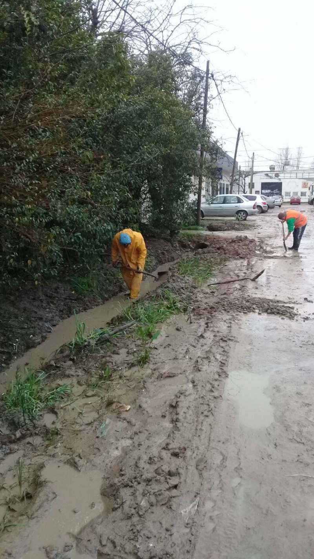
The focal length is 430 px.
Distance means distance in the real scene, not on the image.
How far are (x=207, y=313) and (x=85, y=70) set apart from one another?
4.25 m

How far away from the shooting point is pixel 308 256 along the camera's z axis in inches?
475

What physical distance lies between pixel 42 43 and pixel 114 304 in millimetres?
4490

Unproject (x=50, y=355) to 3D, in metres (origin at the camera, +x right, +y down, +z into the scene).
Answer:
(-1.50, 1.06, 5.99)

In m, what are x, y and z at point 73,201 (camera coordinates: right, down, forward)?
(-1.20, -1.13, 6.19)

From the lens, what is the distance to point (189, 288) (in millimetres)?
8516

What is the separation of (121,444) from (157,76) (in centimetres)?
1008

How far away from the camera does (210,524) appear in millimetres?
2666

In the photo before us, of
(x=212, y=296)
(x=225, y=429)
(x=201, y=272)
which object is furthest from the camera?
(x=201, y=272)

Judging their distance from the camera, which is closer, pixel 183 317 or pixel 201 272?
pixel 183 317

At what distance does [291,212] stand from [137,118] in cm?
622

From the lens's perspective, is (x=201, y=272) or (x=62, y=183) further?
(x=201, y=272)

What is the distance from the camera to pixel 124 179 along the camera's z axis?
8.18 m

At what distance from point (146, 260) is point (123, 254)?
2984 millimetres

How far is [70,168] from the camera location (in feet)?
18.7

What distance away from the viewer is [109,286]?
28.7 ft

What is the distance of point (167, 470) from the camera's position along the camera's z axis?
319 centimetres

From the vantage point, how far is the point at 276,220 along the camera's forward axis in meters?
23.7

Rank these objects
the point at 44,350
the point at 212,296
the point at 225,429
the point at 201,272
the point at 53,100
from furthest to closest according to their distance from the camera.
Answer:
1. the point at 201,272
2. the point at 212,296
3. the point at 44,350
4. the point at 53,100
5. the point at 225,429

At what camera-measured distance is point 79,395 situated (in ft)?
15.0

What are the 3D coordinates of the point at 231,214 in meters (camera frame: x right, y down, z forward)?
(4.36, -3.83, 25.02)

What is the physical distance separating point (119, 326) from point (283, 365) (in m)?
2.50

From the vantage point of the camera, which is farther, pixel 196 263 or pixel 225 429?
pixel 196 263
